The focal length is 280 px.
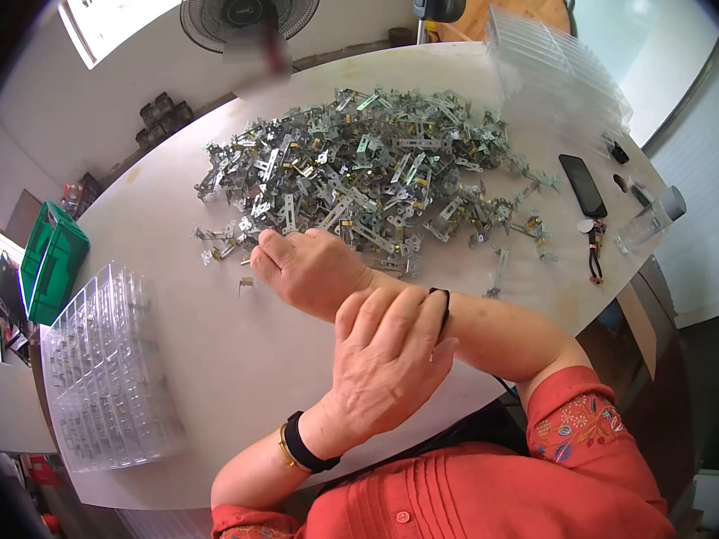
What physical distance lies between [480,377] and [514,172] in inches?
15.48

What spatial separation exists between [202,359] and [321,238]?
0.30m

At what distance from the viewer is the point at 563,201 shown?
1.447ft

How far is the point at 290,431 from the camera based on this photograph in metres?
0.24

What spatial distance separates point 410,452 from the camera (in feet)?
1.05

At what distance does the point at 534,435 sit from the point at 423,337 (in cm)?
16.2

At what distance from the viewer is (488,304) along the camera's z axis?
260 mm

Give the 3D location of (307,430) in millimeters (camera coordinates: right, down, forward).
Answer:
(-53, 155, 233)

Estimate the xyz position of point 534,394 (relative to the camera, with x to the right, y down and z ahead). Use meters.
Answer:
(0.178, 0.128, 0.221)

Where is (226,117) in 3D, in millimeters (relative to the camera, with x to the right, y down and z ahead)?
(-363, -408, 603)

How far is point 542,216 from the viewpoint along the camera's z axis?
1.427ft

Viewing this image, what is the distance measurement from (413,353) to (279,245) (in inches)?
6.24

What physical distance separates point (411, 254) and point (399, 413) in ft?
0.74

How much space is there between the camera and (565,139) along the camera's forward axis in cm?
47.9

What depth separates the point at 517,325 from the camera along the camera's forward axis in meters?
0.24

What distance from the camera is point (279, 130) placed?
1.605ft

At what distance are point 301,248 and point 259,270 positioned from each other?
0.158 ft

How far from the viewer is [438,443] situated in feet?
1.04
